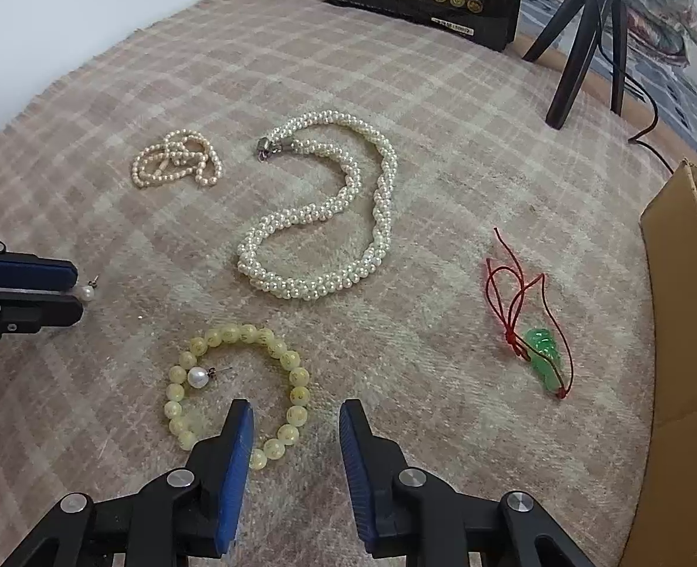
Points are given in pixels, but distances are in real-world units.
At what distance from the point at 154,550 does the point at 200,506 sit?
1.8 cm

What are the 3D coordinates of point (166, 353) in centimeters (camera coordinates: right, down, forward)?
(-7.7, 2.9, 13.8)

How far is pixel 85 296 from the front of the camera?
0.490ft

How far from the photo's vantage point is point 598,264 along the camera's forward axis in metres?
0.168

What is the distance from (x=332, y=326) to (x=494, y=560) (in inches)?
4.16

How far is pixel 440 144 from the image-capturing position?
0.675 ft

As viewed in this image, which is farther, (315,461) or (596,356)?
(596,356)

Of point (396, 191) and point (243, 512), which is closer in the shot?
point (243, 512)

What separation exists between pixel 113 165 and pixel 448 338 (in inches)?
8.90

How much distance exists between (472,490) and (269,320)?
10.7 cm

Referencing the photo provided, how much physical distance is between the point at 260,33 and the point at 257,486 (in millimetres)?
375

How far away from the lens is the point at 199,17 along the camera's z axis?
13.27 inches

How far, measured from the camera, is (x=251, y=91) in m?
0.231

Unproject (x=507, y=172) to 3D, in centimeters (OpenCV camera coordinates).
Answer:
(9.7, -6.7, 19.7)

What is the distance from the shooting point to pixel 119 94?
0.238 meters

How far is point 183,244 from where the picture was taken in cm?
16.4

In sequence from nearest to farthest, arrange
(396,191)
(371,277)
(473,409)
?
1. (473,409)
2. (371,277)
3. (396,191)

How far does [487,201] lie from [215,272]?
145mm

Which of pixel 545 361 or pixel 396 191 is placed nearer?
pixel 545 361

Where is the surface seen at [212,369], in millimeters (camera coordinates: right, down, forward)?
(-54, 34, 134)

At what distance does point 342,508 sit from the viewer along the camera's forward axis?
11.1 cm

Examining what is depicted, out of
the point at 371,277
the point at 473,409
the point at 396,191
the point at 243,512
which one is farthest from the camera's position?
the point at 396,191

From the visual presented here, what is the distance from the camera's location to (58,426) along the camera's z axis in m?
0.117
